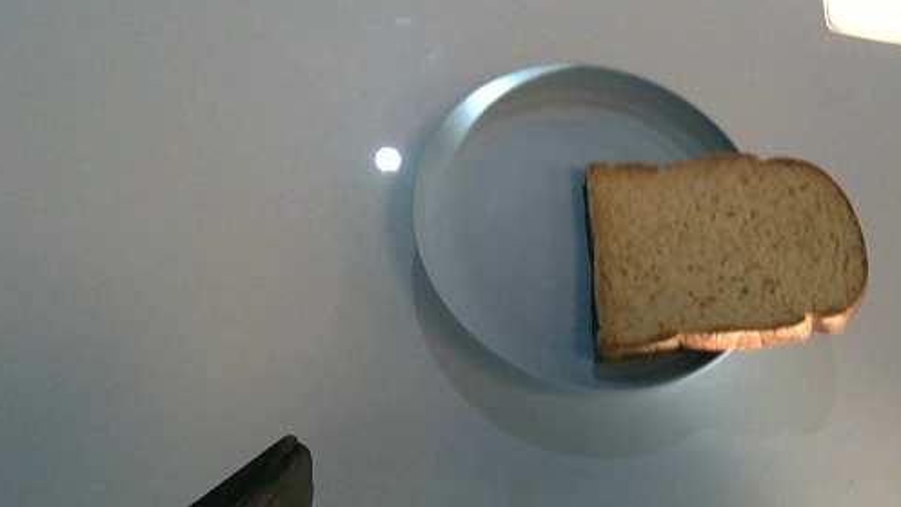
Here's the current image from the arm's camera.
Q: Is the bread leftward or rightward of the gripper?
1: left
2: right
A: 2
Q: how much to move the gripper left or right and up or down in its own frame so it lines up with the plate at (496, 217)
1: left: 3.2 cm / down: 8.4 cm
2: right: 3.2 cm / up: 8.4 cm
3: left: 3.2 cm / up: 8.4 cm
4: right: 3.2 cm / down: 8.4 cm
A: 1
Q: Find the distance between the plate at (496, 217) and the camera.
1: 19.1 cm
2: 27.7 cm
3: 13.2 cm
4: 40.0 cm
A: 4
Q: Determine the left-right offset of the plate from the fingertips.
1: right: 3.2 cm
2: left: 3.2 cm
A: 2
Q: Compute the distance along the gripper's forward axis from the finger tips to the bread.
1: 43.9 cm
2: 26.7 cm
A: 2
